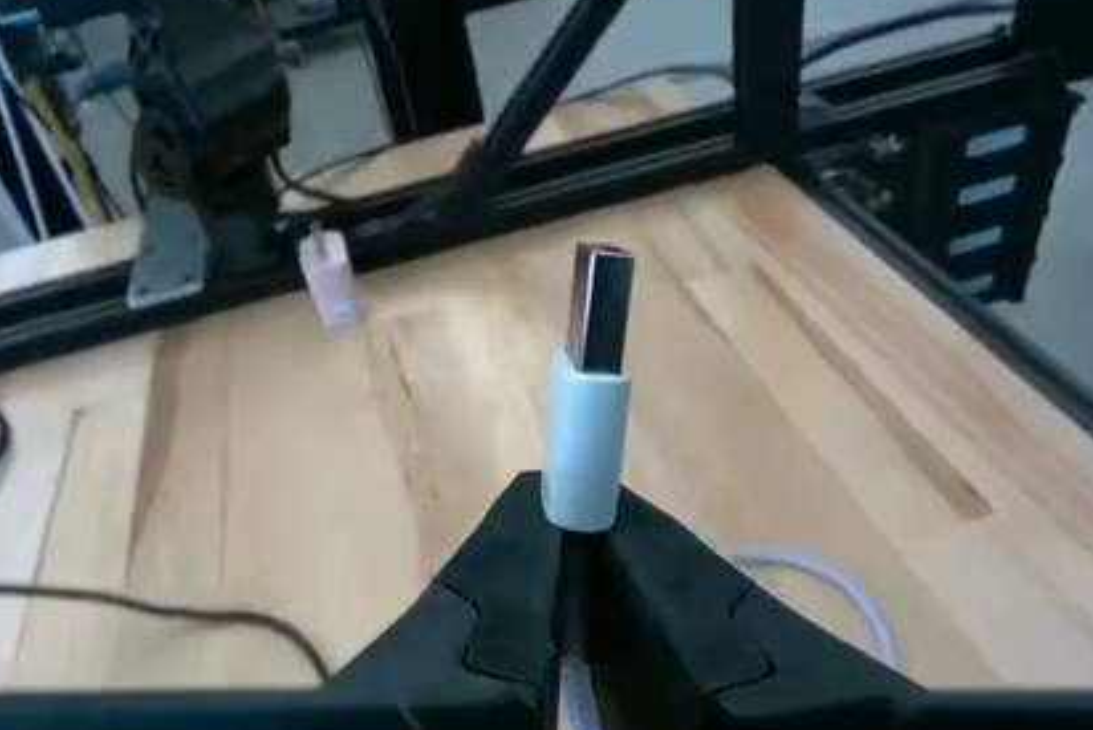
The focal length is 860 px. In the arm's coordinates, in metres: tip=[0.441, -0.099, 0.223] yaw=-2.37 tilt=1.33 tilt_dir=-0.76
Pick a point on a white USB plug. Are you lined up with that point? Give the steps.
White USB plug: pixel (587, 415)
Going straight down, the gripper lands at: (569, 511)
Gap right in the image ≈ 0.004 m
Gap up in the image ≈ -0.009 m (measured parallel to the ground, though from here the point appears above the landing spot)
Image right, in the arm's axes = (cos(yaw), sin(yaw)) = (cos(-2.37), sin(-2.37)) = (-0.717, -0.697)
Image up, in the arm's axes = (-sin(yaw), cos(yaw)) = (0.697, -0.717)
Move = gap right · image right + gap up · image up = 0.004 · (-0.717, -0.697) + (-0.009) · (0.697, -0.717) = (-0.009, 0.004) m
New position = tip + move = (0.441, -0.099) + (-0.009, 0.004) = (0.432, -0.095) m
Length of the move = √((-0.009)² + 0.004²) = 0.010 m
Lined up (within 0.02 m)? 0.010 < 0.02, so yes
